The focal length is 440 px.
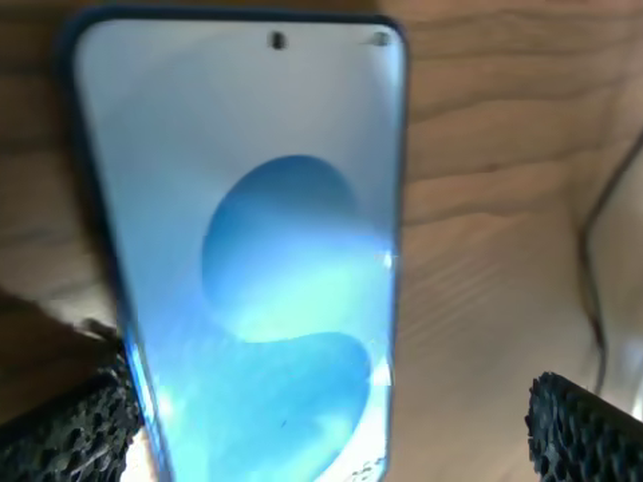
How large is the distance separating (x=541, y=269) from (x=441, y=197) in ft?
0.324

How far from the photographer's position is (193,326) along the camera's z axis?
0.318 feet

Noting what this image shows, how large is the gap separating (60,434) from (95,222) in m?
0.037

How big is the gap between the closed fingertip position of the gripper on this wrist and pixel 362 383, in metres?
0.046

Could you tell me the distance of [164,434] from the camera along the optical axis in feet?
0.332

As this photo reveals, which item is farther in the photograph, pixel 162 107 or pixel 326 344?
pixel 326 344

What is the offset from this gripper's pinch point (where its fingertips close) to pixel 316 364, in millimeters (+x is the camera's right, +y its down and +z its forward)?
(-3, 1, 28)

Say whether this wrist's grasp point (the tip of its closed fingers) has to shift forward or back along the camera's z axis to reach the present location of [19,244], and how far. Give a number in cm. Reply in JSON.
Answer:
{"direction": "back", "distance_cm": 1.8}

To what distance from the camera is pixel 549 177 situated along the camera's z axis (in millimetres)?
188

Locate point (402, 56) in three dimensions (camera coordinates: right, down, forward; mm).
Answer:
(22, -49, 116)

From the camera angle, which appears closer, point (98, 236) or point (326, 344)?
point (98, 236)

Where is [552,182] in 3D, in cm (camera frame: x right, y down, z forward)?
(10.4, -2.6, 19.1)

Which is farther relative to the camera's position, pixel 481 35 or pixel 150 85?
pixel 481 35

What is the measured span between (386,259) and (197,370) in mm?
60

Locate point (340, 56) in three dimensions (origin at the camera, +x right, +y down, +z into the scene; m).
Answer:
(0.005, -0.043, 0.100)

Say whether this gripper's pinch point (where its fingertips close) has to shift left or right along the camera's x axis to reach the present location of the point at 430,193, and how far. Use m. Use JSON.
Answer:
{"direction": "right", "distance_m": 0.034}

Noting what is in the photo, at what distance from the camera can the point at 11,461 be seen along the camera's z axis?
2.51 inches

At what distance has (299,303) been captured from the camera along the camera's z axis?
0.370 ft

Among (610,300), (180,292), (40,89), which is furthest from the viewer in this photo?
(610,300)

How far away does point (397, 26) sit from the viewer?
0.112 m

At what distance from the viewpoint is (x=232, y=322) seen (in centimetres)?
10.2

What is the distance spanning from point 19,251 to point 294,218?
54 millimetres

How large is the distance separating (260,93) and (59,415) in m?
0.070

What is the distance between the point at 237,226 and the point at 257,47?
38 mm

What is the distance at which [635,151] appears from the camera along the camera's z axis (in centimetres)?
24.2

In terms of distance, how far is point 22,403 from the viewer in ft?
0.280

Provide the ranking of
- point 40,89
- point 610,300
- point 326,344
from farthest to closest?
1. point 610,300
2. point 326,344
3. point 40,89
